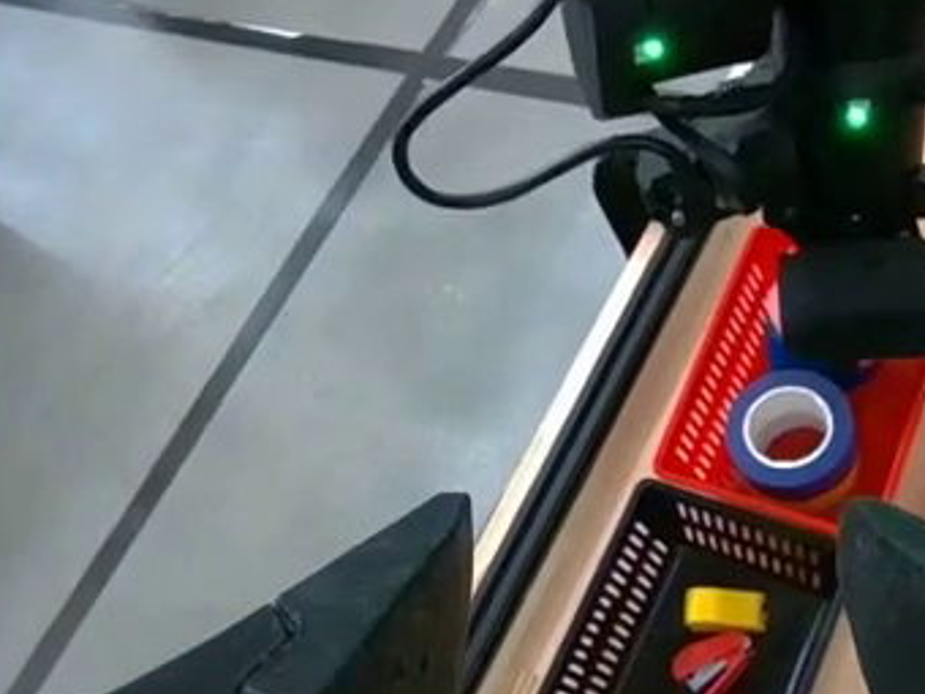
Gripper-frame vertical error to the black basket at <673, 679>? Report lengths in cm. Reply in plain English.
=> The gripper's vertical error to the black basket at <673, 679>, expressed in its own frame, is 22.8 centimeters down.
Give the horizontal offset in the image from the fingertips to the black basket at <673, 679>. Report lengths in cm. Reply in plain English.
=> Laterally, the black basket at <673, 679> lies away from the gripper tips by 3.6 centimeters to the right.
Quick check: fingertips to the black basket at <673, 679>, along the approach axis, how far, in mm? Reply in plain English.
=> Along where the gripper points, the separation between its tips and the black basket at <673, 679> is 274 millimeters.
